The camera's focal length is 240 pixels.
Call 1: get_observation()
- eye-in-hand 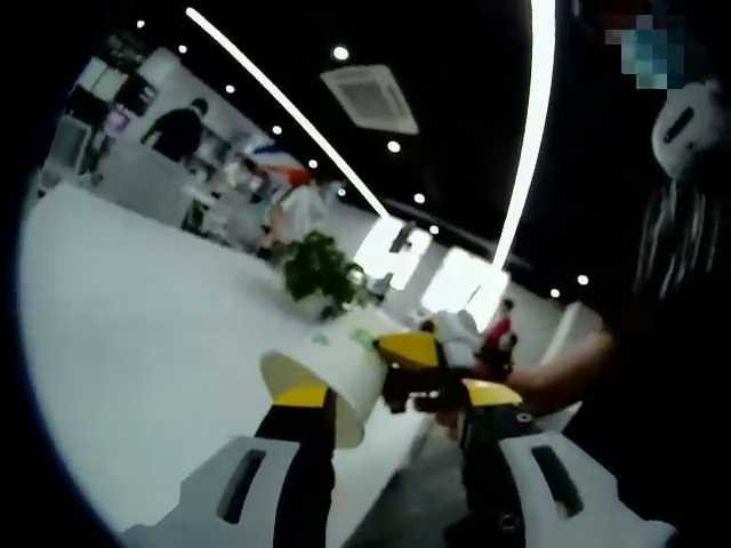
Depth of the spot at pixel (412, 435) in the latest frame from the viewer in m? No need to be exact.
I'd say 0.5 meters.
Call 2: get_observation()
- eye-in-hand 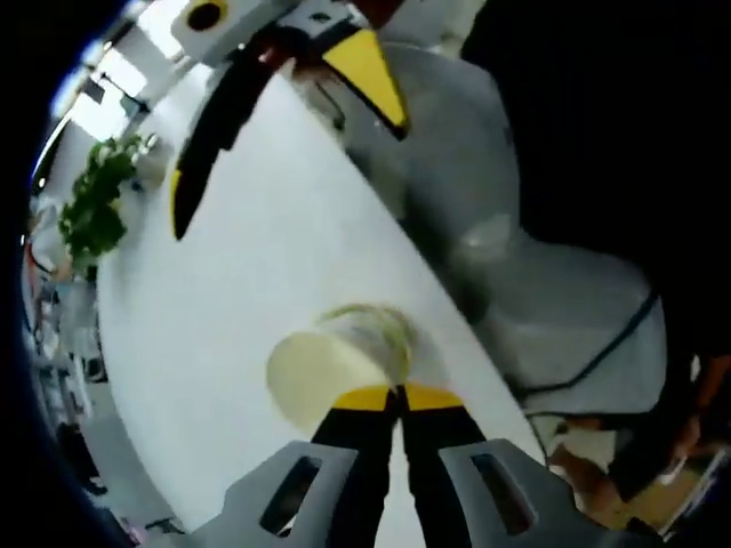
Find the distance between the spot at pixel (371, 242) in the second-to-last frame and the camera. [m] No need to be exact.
Estimated at 5.7 meters.
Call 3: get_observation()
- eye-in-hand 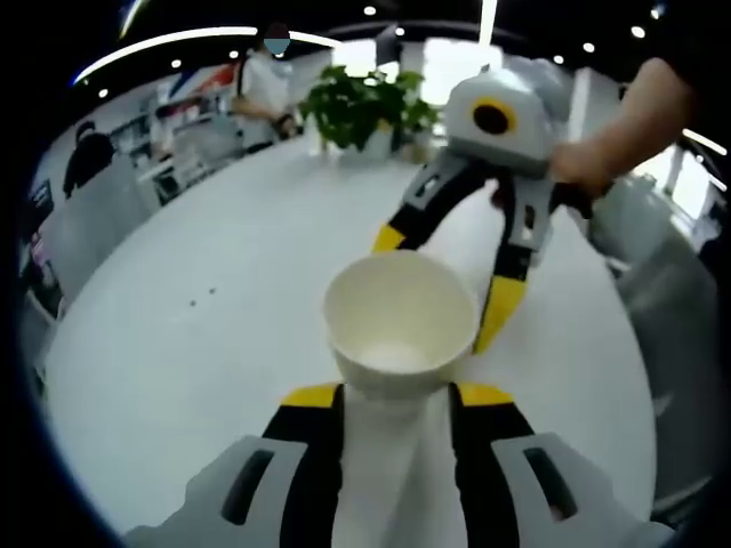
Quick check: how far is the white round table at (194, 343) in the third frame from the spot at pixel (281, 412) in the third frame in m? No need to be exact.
roughly 0.2 meters
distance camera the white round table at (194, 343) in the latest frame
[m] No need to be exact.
It's roughly 0.2 meters from the lens.
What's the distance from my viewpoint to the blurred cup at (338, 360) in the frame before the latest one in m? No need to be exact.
Estimated at 0.1 meters.
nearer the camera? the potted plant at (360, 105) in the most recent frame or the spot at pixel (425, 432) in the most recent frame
The spot at pixel (425, 432) in the most recent frame sits closer.
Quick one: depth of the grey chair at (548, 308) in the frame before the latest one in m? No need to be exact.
Estimated at 0.2 meters.
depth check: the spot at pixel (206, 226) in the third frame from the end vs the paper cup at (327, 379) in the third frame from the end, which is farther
The spot at pixel (206, 226) in the third frame from the end sits farther back.
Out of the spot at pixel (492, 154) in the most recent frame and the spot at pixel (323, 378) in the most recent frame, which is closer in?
The spot at pixel (492, 154) in the most recent frame, by the look of it.
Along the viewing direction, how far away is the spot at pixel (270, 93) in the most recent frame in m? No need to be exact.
The depth is 0.9 meters.
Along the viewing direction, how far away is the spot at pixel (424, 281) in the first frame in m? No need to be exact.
The depth is 5.2 meters.
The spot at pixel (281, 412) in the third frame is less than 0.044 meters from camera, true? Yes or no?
no
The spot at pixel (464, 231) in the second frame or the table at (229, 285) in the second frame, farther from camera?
The more distant is the table at (229, 285) in the second frame.
